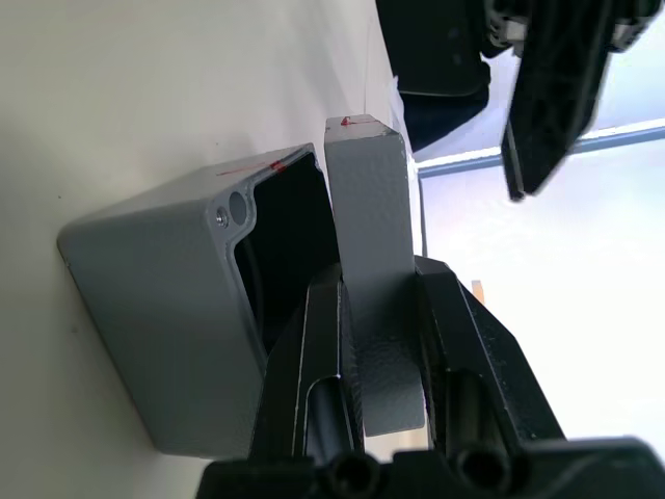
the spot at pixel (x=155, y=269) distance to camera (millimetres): 95
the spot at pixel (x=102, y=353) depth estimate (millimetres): 105
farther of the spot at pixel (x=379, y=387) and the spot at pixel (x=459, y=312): spot at pixel (x=379, y=387)
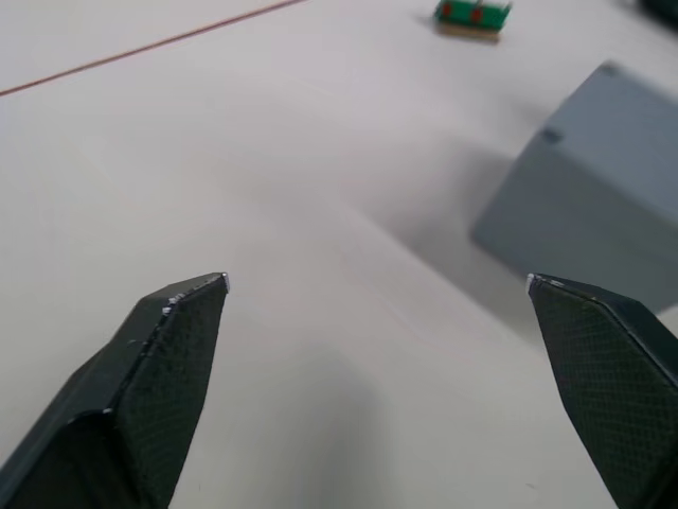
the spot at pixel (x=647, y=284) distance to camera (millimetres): 142
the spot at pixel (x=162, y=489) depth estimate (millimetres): 64
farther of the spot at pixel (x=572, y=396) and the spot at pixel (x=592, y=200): spot at pixel (x=592, y=200)
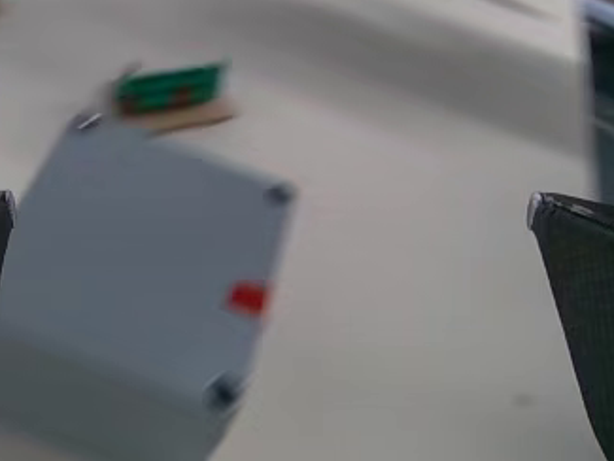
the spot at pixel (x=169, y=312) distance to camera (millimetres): 185
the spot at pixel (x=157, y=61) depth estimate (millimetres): 326
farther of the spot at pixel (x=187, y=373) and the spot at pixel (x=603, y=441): spot at pixel (x=187, y=373)
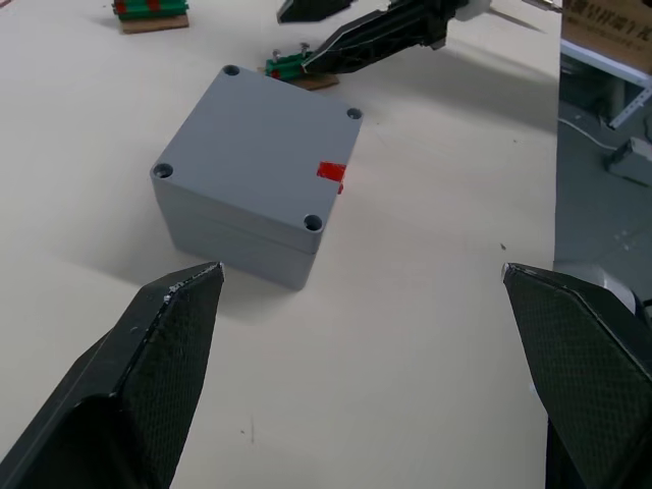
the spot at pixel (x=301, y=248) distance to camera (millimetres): 167
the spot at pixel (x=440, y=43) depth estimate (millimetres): 254
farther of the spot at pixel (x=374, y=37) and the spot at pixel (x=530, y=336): spot at pixel (x=374, y=37)
